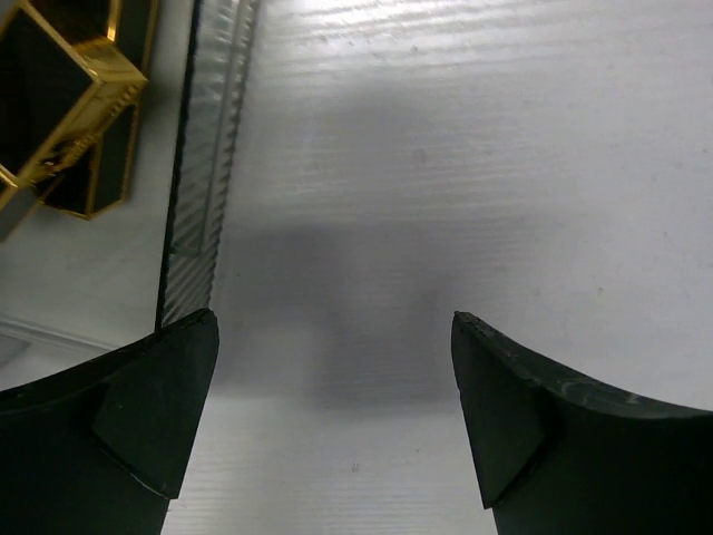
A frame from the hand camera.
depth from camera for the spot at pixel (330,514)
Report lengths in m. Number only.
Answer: 0.227
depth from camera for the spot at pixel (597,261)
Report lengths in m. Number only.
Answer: 0.165
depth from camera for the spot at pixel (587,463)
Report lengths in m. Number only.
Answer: 0.063
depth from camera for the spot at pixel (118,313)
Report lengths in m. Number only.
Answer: 0.184
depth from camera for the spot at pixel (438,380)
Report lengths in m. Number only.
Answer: 0.190
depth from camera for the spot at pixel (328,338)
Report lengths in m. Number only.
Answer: 0.184
